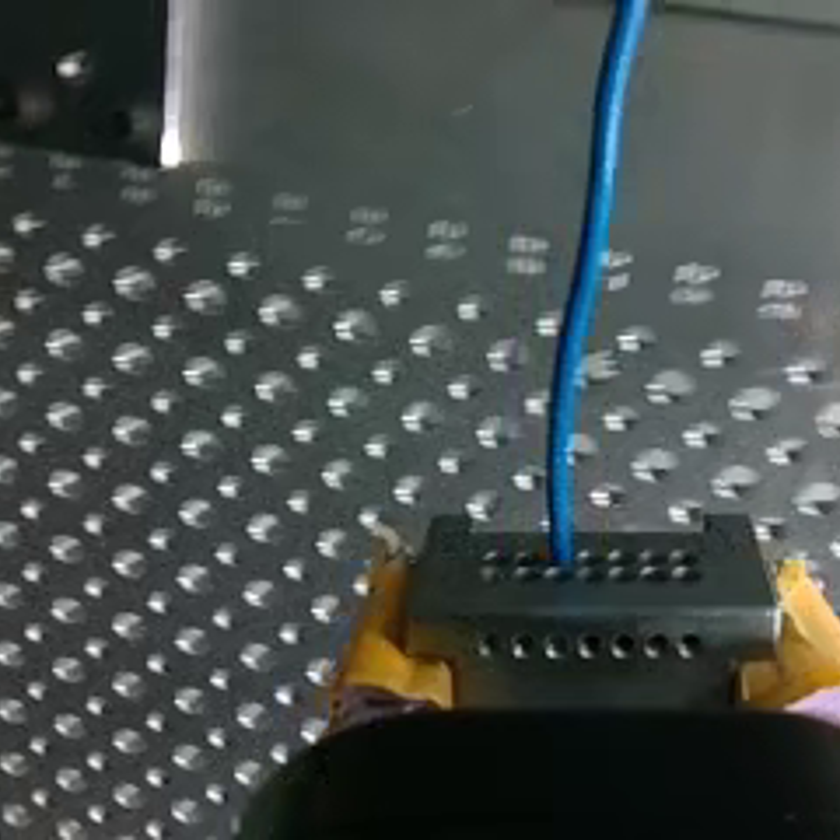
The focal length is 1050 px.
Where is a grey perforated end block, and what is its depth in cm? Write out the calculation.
Pixel: (624, 628)
Edge pixels: (407, 610), (778, 610)
Size in pixels = 778 − 407 = 371 px
Physical size ≈ 4.1 cm
Distance = focal length × physical size / size in pixels = 1050 × 4.1 / 371 = 11.6 cm
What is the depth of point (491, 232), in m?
0.246
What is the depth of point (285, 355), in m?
0.267
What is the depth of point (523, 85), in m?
0.234
